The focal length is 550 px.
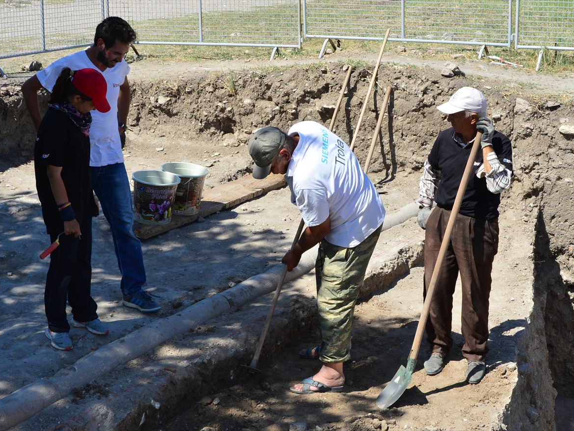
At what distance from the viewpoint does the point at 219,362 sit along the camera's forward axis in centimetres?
372

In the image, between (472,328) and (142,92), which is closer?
(472,328)

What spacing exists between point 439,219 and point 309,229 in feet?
3.35

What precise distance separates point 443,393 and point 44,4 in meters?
9.05

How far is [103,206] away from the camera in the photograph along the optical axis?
13.3 feet

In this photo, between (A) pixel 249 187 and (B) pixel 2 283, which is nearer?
(B) pixel 2 283

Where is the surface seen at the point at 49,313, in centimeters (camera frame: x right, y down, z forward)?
(-152, 63, 353)

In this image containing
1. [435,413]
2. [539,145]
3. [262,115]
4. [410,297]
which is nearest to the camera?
[435,413]

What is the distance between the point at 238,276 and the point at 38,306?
172cm

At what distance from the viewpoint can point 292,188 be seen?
322cm

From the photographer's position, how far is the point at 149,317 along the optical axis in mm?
4242

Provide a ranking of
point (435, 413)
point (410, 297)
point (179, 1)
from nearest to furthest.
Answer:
point (435, 413), point (410, 297), point (179, 1)

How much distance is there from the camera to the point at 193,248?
5.82m

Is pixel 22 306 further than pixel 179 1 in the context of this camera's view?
No

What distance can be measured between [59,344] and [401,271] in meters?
3.36

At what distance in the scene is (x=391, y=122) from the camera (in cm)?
747

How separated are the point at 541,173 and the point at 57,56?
8.12 meters

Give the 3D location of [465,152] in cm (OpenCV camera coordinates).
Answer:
(116, -41, 358)

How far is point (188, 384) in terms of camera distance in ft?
11.5

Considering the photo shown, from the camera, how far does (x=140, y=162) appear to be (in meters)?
7.98

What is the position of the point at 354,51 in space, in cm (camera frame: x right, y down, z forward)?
(106, -258, 867)

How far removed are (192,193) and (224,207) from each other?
0.69 m

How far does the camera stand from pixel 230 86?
8.11 metres
